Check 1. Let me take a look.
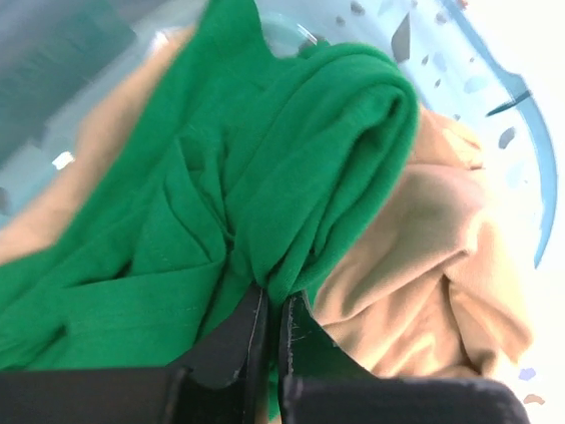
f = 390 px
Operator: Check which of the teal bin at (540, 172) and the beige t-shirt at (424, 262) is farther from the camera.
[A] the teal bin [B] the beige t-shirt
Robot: A
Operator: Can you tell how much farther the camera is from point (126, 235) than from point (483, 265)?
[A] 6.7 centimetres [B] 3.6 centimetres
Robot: B
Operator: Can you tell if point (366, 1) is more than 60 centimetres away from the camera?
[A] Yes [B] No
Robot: B
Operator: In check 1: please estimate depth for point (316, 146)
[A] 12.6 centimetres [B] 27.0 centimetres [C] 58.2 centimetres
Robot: A
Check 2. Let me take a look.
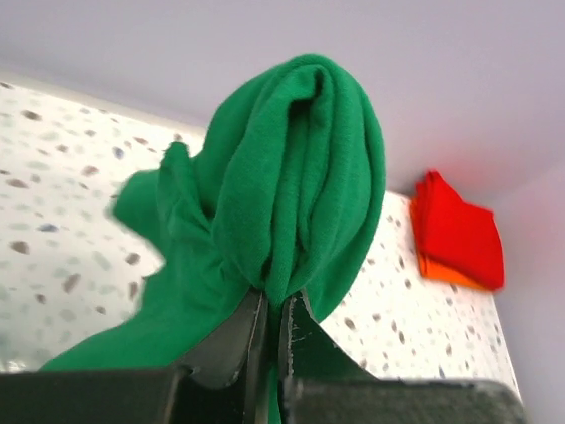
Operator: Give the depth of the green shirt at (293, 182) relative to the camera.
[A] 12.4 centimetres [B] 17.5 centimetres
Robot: A
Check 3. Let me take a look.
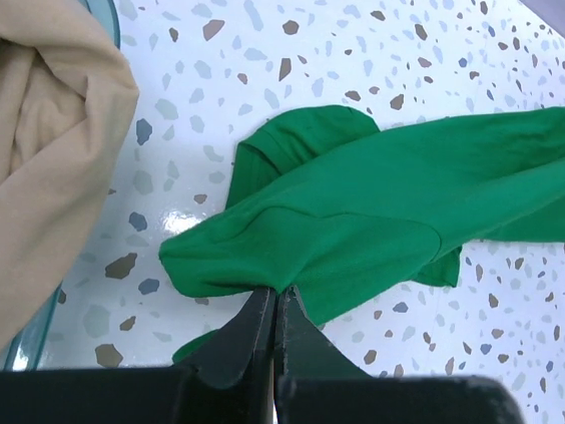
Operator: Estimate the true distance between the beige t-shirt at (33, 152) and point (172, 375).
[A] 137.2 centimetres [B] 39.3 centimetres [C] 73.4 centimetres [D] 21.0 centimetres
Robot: D
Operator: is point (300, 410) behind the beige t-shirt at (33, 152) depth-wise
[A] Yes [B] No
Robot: B
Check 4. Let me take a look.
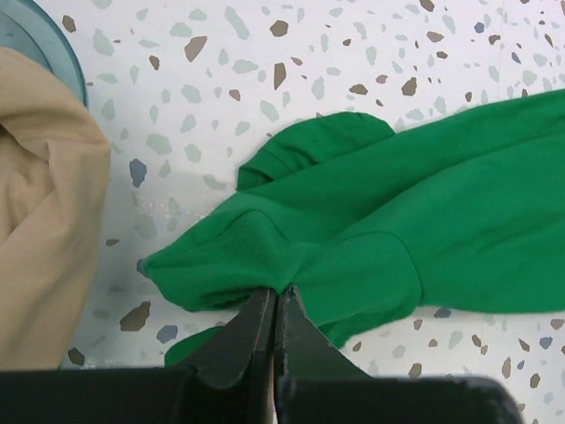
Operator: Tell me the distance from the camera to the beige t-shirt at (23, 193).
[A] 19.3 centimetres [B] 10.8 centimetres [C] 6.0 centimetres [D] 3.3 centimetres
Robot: A
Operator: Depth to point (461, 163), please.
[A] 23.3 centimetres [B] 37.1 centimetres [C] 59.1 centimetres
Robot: B
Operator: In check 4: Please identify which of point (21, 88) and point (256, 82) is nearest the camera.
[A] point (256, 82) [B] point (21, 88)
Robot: B
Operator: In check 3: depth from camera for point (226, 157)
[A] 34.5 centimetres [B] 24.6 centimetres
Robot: A
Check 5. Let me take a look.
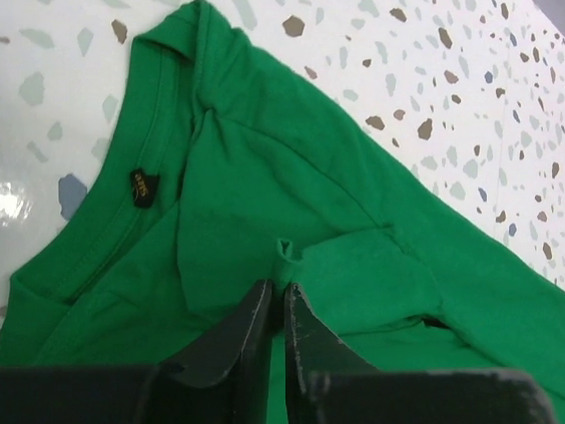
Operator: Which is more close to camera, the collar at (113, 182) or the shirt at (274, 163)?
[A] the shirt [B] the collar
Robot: B
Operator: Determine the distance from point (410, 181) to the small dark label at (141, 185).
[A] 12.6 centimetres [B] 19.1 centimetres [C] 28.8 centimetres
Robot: B
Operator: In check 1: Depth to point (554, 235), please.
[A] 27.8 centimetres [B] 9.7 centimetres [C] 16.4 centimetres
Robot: A
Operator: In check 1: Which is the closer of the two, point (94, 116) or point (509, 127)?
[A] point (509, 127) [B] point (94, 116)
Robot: B
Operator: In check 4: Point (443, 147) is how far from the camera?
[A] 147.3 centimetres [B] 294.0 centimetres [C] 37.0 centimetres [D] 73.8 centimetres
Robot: C
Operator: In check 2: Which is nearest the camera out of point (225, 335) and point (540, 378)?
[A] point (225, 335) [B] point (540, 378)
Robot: A
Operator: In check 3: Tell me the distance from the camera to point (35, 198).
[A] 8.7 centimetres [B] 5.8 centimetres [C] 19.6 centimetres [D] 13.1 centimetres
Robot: C
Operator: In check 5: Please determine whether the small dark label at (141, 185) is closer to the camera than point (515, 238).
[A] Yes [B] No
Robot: A
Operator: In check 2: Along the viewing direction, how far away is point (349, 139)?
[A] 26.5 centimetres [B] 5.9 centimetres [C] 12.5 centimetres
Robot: C
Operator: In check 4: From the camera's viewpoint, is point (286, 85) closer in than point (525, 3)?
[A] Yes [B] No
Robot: A
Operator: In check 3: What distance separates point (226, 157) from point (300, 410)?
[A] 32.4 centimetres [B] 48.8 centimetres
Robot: A
